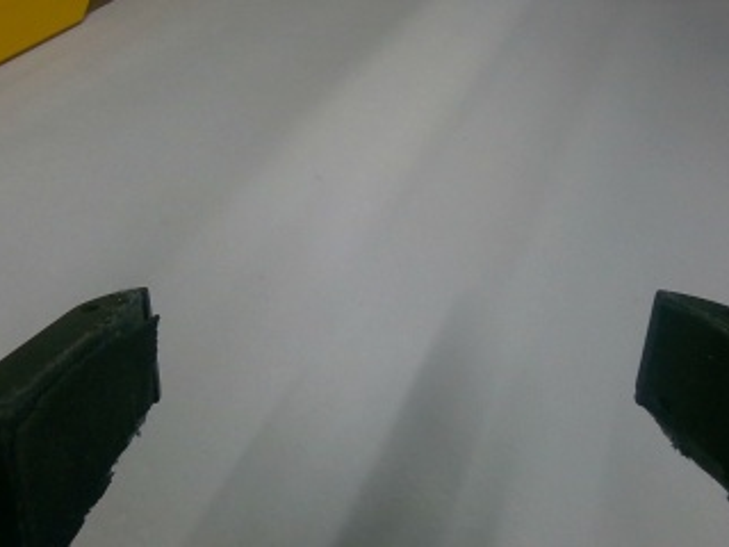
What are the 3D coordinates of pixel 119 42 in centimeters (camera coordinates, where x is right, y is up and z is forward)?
(-11.1, 10.5, 22.1)

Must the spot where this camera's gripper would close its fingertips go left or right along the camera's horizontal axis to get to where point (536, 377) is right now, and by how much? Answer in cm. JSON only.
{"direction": "right", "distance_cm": 5.0}

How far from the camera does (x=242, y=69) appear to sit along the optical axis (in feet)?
0.739

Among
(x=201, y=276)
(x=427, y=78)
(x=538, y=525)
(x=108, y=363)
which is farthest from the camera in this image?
(x=427, y=78)

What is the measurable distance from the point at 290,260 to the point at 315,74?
4.27 inches

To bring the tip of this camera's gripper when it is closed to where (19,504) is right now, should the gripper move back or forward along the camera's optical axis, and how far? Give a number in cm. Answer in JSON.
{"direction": "back", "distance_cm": 6.0}

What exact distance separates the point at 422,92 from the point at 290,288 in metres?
0.129

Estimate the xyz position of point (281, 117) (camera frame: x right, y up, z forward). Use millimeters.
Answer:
(-36, 67, 212)

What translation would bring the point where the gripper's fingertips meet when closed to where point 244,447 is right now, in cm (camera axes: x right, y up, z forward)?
(-4.0, -4.0, 2.1)

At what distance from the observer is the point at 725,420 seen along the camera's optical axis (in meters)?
0.066

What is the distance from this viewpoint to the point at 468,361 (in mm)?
163

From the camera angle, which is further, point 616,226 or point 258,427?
point 616,226

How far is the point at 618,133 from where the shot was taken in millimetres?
250

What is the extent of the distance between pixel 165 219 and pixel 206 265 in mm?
25

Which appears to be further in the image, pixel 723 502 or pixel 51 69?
pixel 51 69

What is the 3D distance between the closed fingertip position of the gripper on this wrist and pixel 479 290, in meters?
0.074

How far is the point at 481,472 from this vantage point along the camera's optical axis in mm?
143

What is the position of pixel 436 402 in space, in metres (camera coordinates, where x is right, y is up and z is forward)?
(0.022, -0.040, 0.153)

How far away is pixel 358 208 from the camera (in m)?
0.191

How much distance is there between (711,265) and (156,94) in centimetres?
24.4

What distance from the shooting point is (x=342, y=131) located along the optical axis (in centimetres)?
21.4

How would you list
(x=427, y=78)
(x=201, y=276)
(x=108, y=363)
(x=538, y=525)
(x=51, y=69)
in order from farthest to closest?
1. (x=427, y=78)
2. (x=51, y=69)
3. (x=201, y=276)
4. (x=538, y=525)
5. (x=108, y=363)

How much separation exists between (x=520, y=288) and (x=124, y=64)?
7.54 inches

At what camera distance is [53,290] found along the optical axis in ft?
0.492

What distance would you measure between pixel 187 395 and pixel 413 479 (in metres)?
0.068

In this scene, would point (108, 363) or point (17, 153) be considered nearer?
point (108, 363)

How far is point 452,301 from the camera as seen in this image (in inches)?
6.87
